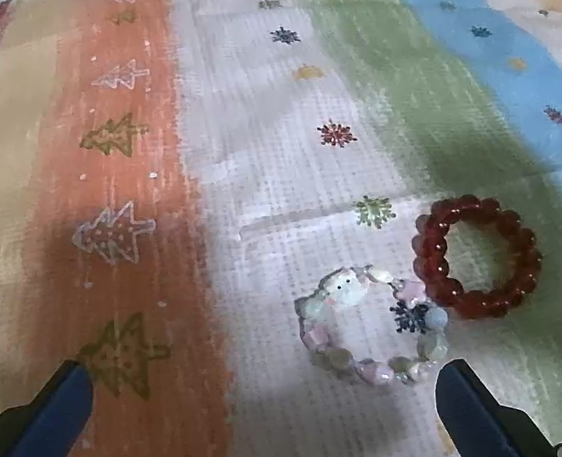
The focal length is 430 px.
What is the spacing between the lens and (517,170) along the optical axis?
0.243 metres

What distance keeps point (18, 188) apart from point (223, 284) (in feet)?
0.465

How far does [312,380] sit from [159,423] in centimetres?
6.5

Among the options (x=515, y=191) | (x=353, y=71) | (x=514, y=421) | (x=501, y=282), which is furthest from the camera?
(x=353, y=71)

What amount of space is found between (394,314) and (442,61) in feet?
0.734

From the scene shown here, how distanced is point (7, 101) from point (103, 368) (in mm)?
230

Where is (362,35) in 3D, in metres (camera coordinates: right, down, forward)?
(0.067, -0.157, 0.319)

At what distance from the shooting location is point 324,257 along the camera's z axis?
7.93 inches

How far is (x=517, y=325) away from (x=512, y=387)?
0.105 feet

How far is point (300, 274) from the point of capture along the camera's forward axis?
0.196 metres

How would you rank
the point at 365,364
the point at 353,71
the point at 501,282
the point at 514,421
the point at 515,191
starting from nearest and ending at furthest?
the point at 514,421 < the point at 365,364 < the point at 501,282 < the point at 515,191 < the point at 353,71

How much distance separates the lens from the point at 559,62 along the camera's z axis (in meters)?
0.327

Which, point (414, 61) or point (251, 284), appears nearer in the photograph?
point (251, 284)

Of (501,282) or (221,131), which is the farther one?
(221,131)

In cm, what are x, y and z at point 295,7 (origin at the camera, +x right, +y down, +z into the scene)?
(1.4, -19.4, 34.0)

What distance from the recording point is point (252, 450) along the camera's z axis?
149mm

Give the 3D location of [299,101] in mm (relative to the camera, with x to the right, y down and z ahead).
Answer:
(12, -81, 264)

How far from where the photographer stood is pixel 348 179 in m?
0.230

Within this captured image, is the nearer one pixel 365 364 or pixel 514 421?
pixel 514 421

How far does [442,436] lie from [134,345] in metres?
0.137

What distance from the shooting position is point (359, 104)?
0.876ft

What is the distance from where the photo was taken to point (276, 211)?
8.50 inches

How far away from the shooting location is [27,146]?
23.8 centimetres
